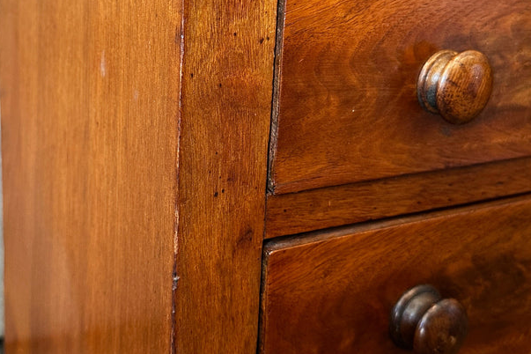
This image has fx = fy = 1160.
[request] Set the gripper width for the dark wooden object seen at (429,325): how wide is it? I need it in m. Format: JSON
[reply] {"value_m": 0.035}
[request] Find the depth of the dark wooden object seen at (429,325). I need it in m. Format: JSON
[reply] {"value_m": 0.593}
